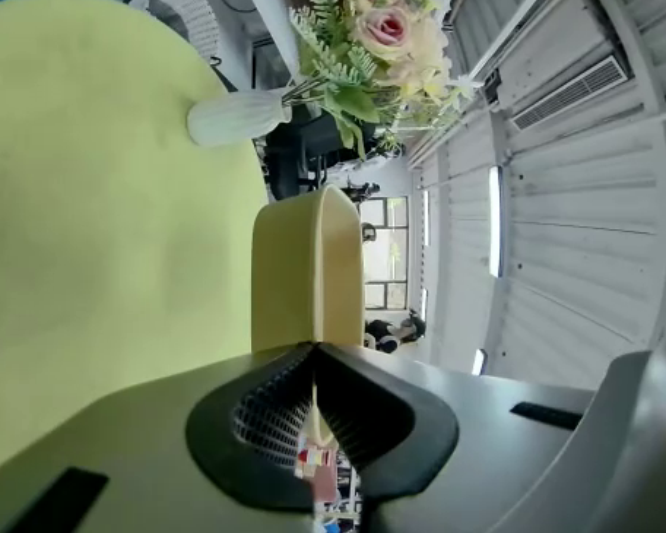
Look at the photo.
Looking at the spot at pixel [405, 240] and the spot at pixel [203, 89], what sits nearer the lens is the spot at pixel [203, 89].
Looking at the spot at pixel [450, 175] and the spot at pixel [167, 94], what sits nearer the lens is the spot at pixel [167, 94].
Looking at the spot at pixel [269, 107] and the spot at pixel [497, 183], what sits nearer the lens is the spot at pixel [269, 107].
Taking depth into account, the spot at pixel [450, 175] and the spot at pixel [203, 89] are 5.12 m apart.
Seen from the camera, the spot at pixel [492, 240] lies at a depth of 2.40 m.
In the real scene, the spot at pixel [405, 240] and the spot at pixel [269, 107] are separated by 5.23 m, point to point.
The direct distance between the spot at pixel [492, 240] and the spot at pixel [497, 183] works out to 0.68 m.
